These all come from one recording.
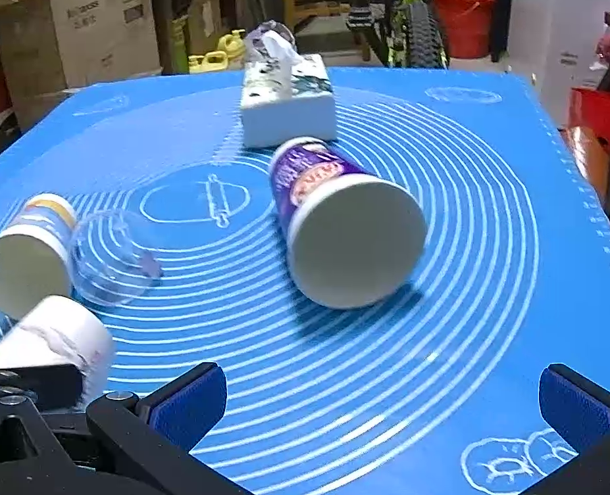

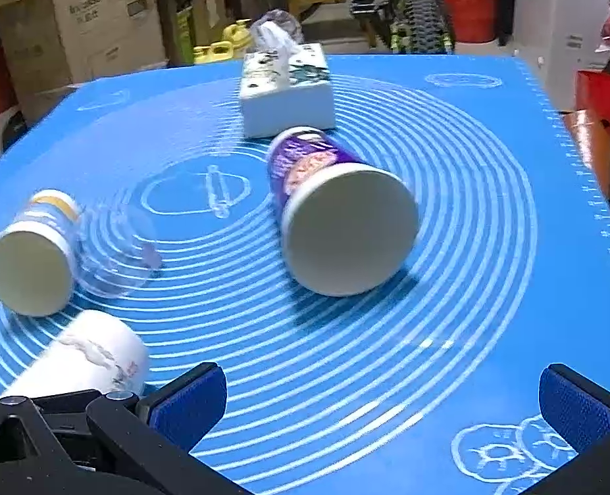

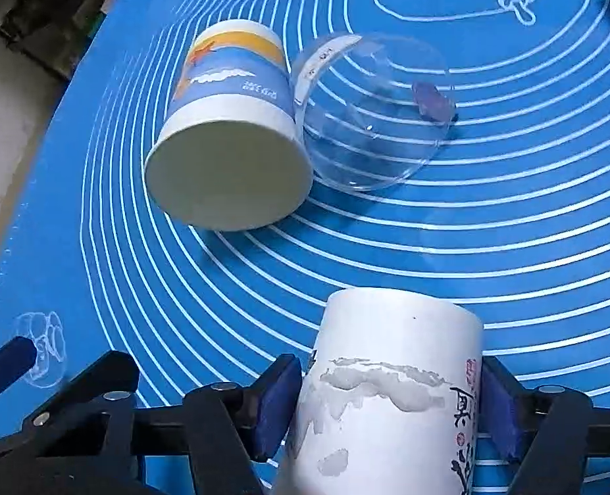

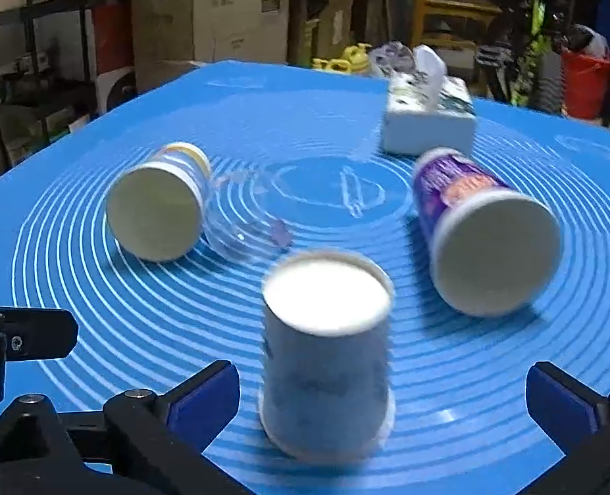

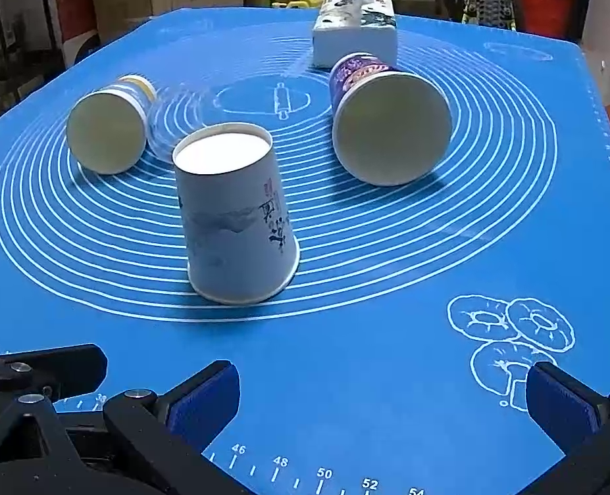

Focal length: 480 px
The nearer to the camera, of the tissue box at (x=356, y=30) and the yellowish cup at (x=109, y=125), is the yellowish cup.
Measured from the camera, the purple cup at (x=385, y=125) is 31.1 centimeters away.
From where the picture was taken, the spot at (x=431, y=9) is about 223.3 centimeters away.
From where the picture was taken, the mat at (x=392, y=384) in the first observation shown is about 24.5 centimeters away.
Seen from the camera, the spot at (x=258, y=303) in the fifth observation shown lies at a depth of 26.5 centimeters.
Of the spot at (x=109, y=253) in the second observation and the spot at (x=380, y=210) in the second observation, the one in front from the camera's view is the spot at (x=380, y=210) in the second observation.
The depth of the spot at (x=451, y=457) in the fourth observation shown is 20.9 centimeters.
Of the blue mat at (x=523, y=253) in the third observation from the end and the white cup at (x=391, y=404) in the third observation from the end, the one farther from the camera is the blue mat.
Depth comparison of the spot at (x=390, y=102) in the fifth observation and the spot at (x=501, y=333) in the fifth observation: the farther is the spot at (x=390, y=102) in the fifth observation.
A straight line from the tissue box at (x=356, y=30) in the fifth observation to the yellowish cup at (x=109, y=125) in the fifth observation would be 26.9 centimeters long.
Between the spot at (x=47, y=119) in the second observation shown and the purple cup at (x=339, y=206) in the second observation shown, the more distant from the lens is the spot at (x=47, y=119) in the second observation shown.
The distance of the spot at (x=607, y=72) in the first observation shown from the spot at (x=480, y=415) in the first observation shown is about 118.3 centimeters.
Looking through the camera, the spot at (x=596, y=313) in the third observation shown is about 14.5 centimeters away.
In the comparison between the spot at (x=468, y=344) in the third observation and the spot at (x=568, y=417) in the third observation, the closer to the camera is the spot at (x=568, y=417) in the third observation.
